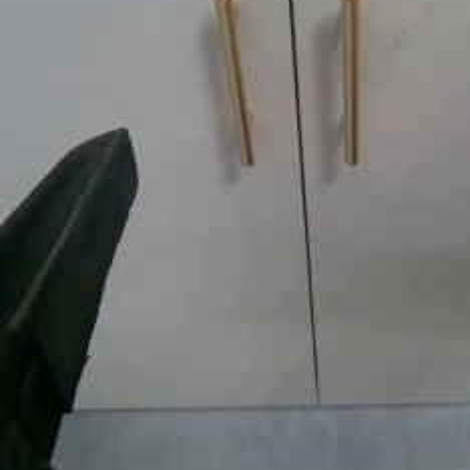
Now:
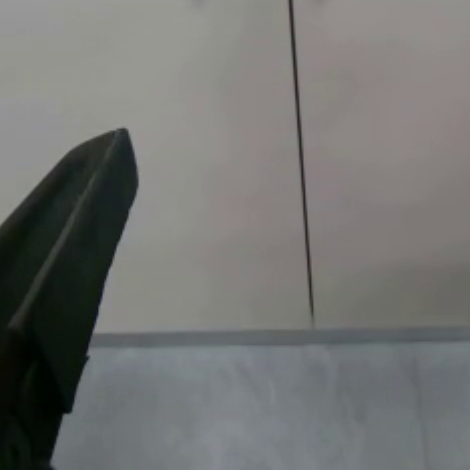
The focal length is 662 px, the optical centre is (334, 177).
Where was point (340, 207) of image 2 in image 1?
[342, 319]
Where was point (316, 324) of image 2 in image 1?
[320, 399]
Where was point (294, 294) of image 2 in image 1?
[302, 380]
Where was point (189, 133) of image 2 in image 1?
[219, 270]
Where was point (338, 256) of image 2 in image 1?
[340, 352]
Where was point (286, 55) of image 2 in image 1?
[298, 219]
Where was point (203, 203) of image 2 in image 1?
[228, 317]
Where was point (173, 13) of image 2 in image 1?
[210, 194]
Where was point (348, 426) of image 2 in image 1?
out of view
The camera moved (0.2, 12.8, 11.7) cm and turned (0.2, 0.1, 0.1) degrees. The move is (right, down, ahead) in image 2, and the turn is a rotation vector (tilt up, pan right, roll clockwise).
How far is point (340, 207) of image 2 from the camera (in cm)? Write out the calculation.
In image 1: (342, 319)
Lens distortion: small
Corrected for the turn = (342, 319) rotated by (-0.2, -0.1, -0.1) degrees = (341, 321)
Disparity in y = 321 − 207 = 114 px
Pixels from centre = 321 − 177 = 144 px
Depth = (focal length × move down − pixels from centre × move ahead) / disparity = (662 × 12.8 − 144 × 11.7) / 114 = (8473.6 − 1684.8) / 114 = 6788.8 / 114 = 59.6 cm
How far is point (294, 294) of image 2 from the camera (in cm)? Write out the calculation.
In image 1: (302, 380)
Lens distortion: small
Corrected for the turn = (302, 380) rotated by (-0.2, -0.1, -0.1) degrees = (301, 383)
Disparity in y = 383 − 294 = 89 px
Pixels from centre = 383 − 177 = 206 px
Depth = (focal length × move down − pixels from centre × move ahead) / disparity = (662 × 12.8 − 206 × 11.7) / 89 = (8473.6 − 2410.2) / 89 = 6063.4 / 89 = 68.1 cm
